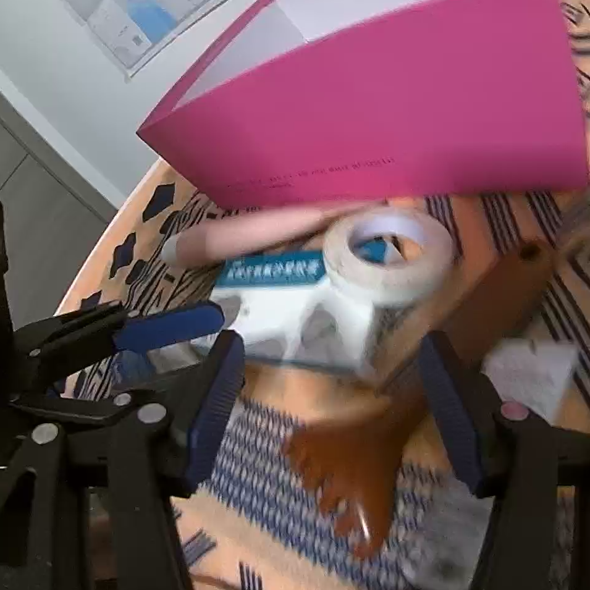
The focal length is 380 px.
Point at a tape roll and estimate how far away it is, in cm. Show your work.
Location: (387, 285)
Endpoints: (323, 250), (452, 263)
Size in the image = √((452 - 323)² + (263 - 250)²) = 130 px
Actual size ≈ 5.7 cm
Distance = focal length × actual size / size in the image = 380 × 5.7 / 130 = 16.7 cm
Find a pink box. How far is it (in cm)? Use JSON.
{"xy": [411, 65], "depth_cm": 13.3}
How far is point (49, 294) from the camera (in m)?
1.103
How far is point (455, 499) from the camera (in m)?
0.105
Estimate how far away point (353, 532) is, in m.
0.114
